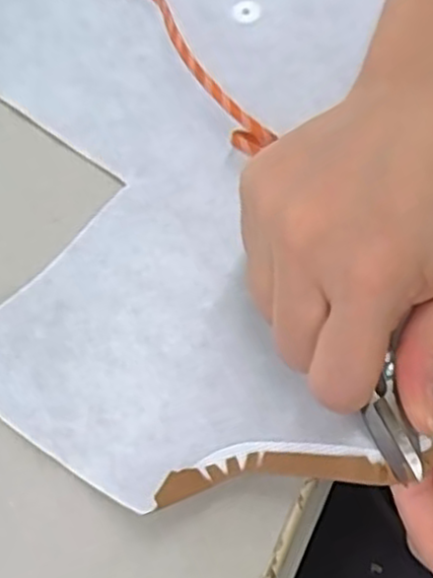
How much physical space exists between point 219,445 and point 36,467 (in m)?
0.070

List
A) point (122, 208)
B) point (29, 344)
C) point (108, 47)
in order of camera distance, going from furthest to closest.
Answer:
1. point (108, 47)
2. point (122, 208)
3. point (29, 344)

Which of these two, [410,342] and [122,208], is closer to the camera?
[410,342]

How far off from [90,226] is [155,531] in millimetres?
133

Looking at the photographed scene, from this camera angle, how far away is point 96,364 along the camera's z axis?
286 mm

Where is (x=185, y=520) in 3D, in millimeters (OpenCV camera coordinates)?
(-11, 83, 250)

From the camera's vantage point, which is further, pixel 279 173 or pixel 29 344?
pixel 29 344

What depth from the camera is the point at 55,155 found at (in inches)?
13.35

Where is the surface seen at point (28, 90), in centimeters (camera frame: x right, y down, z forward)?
(-8.1, -8.3, 35.4)

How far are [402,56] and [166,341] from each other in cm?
13.3

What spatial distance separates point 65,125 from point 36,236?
0.054 metres

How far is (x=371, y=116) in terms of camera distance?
0.250 metres

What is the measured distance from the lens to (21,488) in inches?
10.41

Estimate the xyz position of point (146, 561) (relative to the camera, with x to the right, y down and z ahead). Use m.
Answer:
(-0.025, 0.096, 0.243)

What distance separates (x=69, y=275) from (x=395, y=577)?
0.240m

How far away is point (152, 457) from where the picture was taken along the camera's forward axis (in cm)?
26.0

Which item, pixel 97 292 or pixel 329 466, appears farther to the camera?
pixel 97 292

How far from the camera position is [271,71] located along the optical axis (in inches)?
13.55

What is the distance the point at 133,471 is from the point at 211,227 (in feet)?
0.359

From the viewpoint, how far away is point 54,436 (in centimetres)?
27.1

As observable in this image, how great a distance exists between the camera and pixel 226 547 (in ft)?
0.799

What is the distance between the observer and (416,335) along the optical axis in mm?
238

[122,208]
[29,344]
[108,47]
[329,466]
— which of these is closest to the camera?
[329,466]
